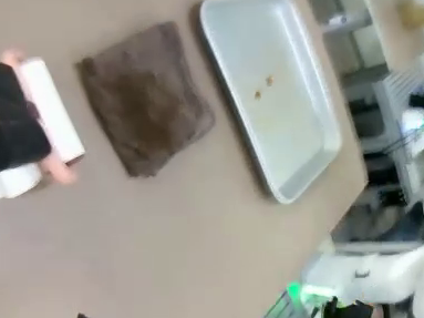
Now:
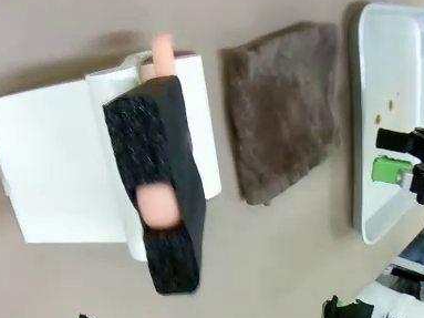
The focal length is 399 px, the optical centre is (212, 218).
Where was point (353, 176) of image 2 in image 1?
[247, 148]
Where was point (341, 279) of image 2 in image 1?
[276, 246]
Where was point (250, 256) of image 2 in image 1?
[157, 226]
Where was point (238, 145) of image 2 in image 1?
[108, 129]
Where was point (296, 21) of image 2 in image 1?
[140, 28]
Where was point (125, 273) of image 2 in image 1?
[37, 247]
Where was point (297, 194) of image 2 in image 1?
[188, 167]
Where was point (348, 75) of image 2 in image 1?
[209, 62]
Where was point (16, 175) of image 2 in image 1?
out of view
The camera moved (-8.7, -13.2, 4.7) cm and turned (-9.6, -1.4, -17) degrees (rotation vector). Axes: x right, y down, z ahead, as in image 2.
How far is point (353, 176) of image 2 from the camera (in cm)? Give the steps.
In image 1: (247, 148)
Lens distortion: too large to triangulate
Depth ≈ 56.1 cm
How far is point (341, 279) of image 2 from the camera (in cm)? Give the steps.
In image 1: (276, 246)
Lens distortion: too large to triangulate
Depth ≈ 62.5 cm
